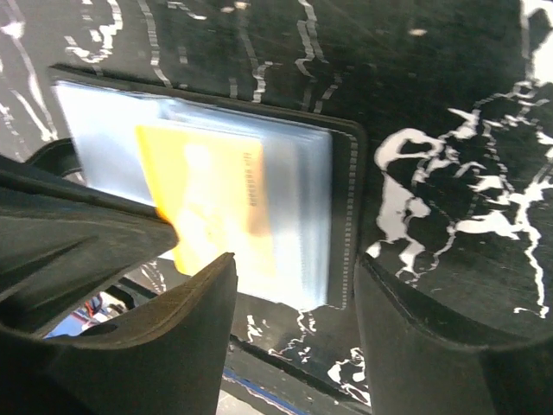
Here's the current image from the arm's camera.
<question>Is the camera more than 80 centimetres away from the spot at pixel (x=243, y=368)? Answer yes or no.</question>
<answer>No.</answer>
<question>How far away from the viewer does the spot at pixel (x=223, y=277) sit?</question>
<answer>Approximately 12.5 centimetres.</answer>
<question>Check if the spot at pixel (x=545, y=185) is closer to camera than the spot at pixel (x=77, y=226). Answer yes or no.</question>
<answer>Yes.</answer>
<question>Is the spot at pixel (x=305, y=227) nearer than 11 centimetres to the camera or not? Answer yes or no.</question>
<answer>No.</answer>
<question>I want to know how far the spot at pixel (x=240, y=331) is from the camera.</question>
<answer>Approximately 28.0 centimetres.</answer>
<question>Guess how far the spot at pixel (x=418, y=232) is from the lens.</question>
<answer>Approximately 13.8 centimetres.</answer>
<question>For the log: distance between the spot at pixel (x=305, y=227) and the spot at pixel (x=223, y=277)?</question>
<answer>Approximately 4.2 centimetres.</answer>
